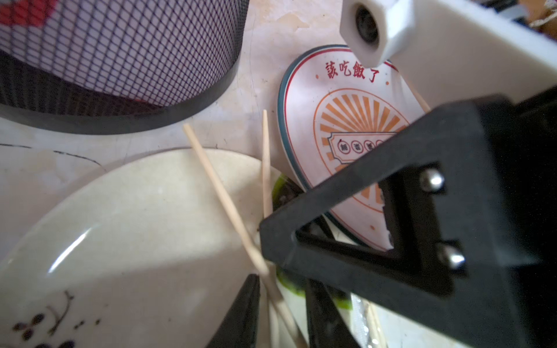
| fingertips to the teal-rimmed plate at pixel <302, 99> along approach axis | 11 cm |
| planar gripper move to the cream plate at pixel <121, 225> | Left: 8 cm, then up: 2 cm |
| the teal-rimmed plate at pixel <302, 99> side-to-side offset relative to the gripper | Right: 2 cm |
| TCP vertical move in camera frame for the teal-rimmed plate at pixel <302, 99> | Up |
| sensor-to-cream plate at pixel <121, 225> distance | 10 cm |
